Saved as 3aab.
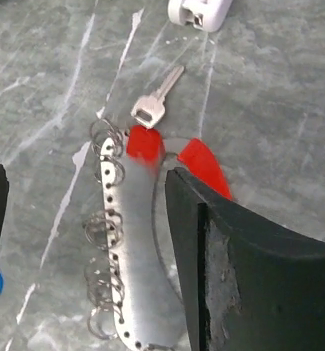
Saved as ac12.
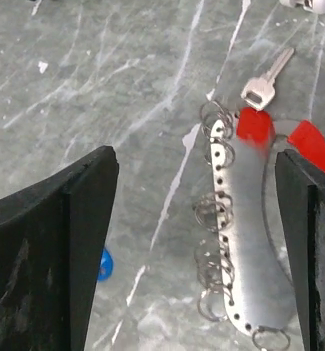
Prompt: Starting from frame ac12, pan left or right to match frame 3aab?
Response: right

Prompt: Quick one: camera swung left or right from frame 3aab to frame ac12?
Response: left

